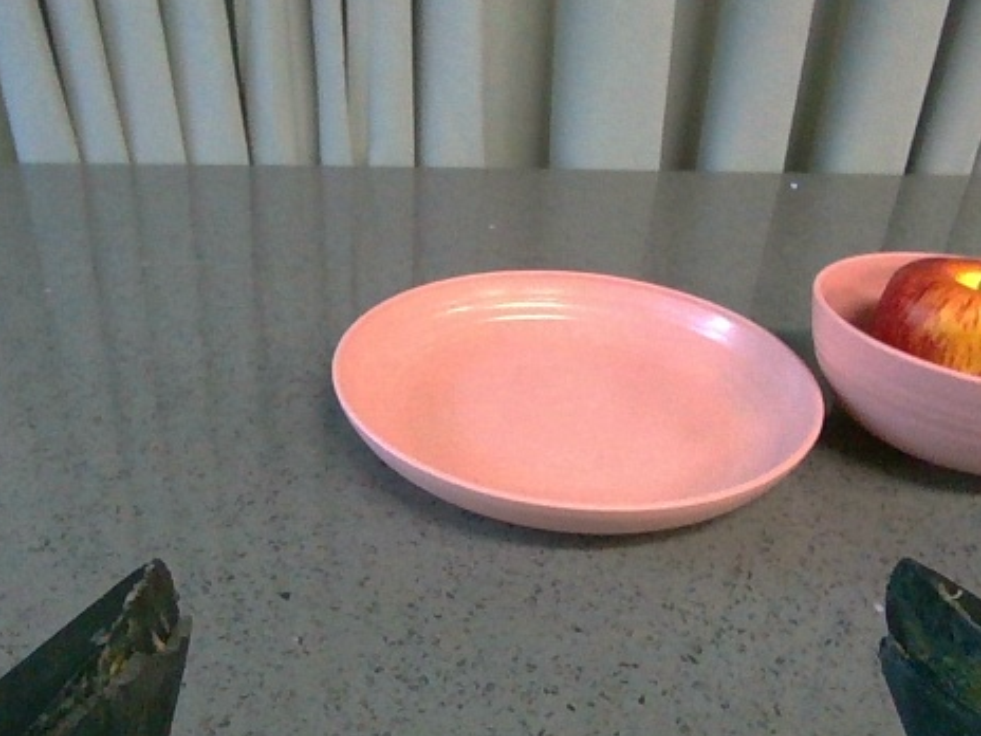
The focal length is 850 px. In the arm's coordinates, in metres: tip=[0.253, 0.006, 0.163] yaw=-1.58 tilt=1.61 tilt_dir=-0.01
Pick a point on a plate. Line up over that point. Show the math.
Plate: at (574, 398)
Where the gripper would land: below the image
Error right in the image ≈ 0.052 m
Error up in the image ≈ 0.244 m
Image right, in the arm's axes = (cos(yaw), sin(yaw)) = (cos(-1.58), sin(-1.58)) = (-0.009, -1.000)
Image up, in the arm's axes = (-sin(yaw), cos(yaw)) = (1.000, -0.009)
Move = error right × image right + error up × image up = 0.052 × (-0.009, -1.000) + 0.244 × (1.000, -0.009) = (0.244, -0.054) m
Target = tip + move = (0.253, 0.006) + (0.244, -0.054) = (0.497, -0.048) m
Distance to move = √(0.244² + (-0.054)²) = 0.250 m
Lined up to begin with (within 0.02 m)? 0.250 ≥ 0.02, so no
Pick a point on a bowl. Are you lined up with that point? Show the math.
Bowl: at (939, 407)
Where the gripper would land: below the image
Error right in the image ≈ 0.168 m
Error up in the image ≈ 0.179 m
Image right, in the arm's axes = (cos(yaw), sin(yaw)) = (cos(-1.58), sin(-1.58)) = (-0.009, -1.000)
Image up, in the arm's axes = (-sin(yaw), cos(yaw)) = (1.000, -0.009)
Move = error right × image right + error up × image up = 0.168 × (-0.009, -1.000) + 0.179 × (1.000, -0.009) = (0.177, -0.170) m
Target = tip + move = (0.253, 0.006) + (0.177, -0.170) = (0.430, -0.164) m
Distance to move = √(0.177² + (-0.170)²) = 0.245 m
Lined up (within 0.02 m)? 0.245 ≥ 0.02, so no
